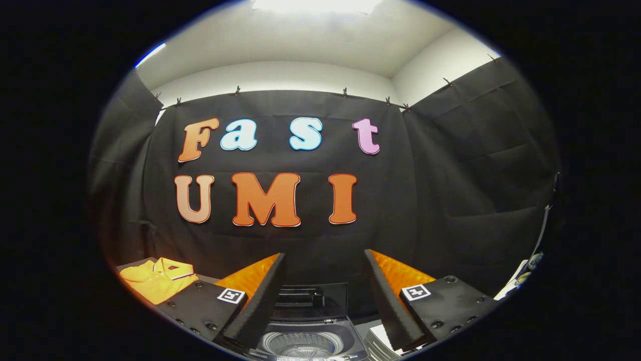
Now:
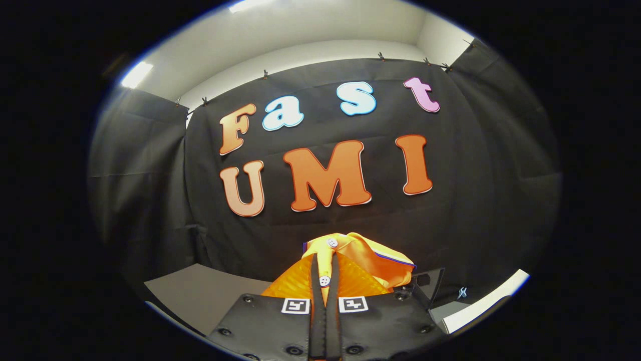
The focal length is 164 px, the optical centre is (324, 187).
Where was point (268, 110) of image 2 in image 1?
[228, 129]
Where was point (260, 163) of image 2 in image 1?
[211, 178]
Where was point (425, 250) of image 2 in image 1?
[345, 270]
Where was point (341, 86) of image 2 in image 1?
[295, 120]
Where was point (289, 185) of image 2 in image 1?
[233, 202]
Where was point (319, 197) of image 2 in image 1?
[256, 216]
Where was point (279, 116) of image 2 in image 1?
[236, 138]
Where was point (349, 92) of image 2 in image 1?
[301, 127]
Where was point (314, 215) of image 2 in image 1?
[251, 230]
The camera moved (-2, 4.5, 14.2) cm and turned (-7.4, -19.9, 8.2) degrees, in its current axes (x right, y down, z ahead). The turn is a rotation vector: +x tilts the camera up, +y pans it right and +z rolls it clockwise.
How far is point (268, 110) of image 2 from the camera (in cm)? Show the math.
Match in image 1: (228, 129)
Lens distortion: too large to triangulate
Estimated depth: about 84.5 cm
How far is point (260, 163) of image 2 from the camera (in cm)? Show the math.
Match in image 1: (211, 178)
Lens distortion: too large to triangulate
Estimated depth: about 81.6 cm
